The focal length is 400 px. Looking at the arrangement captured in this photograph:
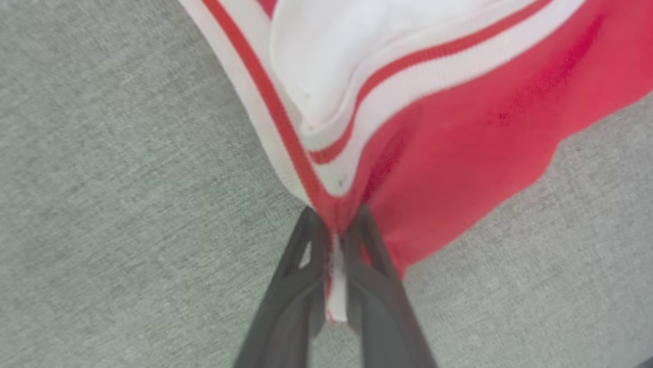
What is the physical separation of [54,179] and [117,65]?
0.041 m

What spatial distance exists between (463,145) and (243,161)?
0.071m

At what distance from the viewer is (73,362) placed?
0.144 m

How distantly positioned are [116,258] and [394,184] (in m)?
0.094

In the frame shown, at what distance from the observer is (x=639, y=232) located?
146 mm

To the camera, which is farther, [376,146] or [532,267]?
[532,267]

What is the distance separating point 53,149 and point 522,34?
147 mm

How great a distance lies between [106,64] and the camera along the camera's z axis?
0.401 feet

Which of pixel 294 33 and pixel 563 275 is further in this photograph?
pixel 563 275

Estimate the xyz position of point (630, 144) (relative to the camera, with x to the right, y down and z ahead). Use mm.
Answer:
(109, -14, 136)

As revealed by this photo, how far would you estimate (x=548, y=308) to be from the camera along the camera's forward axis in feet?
0.503

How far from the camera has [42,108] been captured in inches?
4.89

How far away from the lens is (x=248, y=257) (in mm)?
138

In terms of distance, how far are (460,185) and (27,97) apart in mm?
137

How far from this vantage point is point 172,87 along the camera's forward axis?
4.89 inches

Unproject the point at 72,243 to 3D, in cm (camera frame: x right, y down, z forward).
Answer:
(-8.2, 1.9, 13.3)

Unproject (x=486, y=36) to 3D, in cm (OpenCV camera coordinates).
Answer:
(4.7, -4.4, 11.6)

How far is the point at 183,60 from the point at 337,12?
0.048 m

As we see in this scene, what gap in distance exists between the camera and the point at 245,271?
13.9cm

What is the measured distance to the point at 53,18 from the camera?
0.119 metres

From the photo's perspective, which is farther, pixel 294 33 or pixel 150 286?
pixel 150 286
